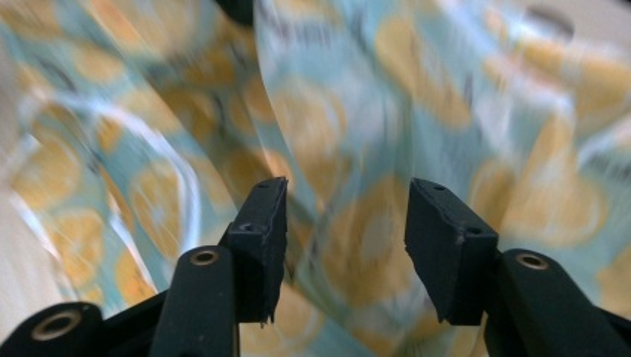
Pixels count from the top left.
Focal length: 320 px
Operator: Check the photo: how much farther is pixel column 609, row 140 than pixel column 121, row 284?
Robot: 3.9 centimeters
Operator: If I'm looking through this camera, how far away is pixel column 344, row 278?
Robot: 20.9 centimeters
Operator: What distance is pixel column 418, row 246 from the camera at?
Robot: 9.4 centimeters
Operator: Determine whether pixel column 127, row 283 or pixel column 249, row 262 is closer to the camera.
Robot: pixel column 249, row 262
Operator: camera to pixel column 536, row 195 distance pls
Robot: 22.7 centimeters
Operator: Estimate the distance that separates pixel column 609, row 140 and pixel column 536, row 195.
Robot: 8.0 centimeters
